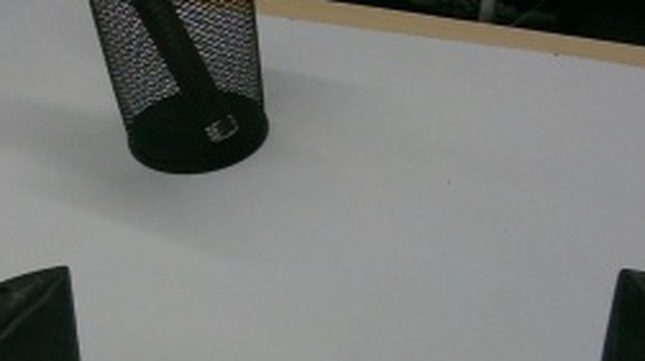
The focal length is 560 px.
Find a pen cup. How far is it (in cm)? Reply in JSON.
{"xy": [177, 34], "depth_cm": 25.1}
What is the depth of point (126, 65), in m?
0.266
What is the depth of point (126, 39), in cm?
25.4
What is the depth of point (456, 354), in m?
0.211
